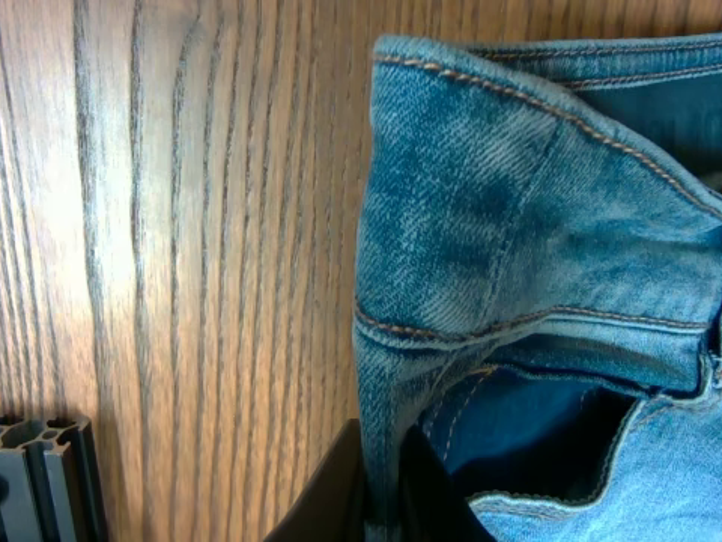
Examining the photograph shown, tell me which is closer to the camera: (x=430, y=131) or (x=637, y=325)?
(x=430, y=131)

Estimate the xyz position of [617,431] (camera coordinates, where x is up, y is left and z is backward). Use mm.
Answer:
(-61, -98, -180)

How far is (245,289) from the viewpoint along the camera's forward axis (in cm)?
17.7

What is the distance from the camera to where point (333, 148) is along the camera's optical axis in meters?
0.160

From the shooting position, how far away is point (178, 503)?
0.211 metres

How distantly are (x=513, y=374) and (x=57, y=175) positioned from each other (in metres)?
0.169

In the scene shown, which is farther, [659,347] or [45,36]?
[659,347]

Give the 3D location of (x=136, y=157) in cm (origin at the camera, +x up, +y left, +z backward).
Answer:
(3.7, 7.3, -16.2)

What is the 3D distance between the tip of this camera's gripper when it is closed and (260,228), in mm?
96

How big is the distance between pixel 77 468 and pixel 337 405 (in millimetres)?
103

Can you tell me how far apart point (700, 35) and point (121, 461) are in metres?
0.259

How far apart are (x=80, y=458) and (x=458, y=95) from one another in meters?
0.193

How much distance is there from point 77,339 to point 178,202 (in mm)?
68

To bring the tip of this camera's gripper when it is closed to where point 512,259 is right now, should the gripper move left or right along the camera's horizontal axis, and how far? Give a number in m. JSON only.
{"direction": "right", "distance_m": 0.041}

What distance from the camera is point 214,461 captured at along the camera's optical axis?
203mm

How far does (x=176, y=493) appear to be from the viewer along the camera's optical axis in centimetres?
20.9

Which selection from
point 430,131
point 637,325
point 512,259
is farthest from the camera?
point 637,325

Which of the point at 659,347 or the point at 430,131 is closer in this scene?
the point at 430,131

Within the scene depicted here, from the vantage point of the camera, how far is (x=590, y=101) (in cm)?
14.8

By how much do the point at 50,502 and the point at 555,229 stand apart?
209 millimetres

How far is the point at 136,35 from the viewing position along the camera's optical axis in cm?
15.0

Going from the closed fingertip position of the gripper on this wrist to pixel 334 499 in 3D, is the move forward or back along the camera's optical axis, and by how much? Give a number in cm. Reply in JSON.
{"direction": "back", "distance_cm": 3.2}

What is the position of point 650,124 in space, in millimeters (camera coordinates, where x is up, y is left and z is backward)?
(47, -93, -151)

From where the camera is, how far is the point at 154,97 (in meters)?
0.156

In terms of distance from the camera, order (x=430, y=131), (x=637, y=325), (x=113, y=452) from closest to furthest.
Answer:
(x=430, y=131)
(x=637, y=325)
(x=113, y=452)

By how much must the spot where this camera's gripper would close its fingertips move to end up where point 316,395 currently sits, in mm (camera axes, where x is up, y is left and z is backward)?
(-14, 21, -96)

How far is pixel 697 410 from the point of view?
0.584ft
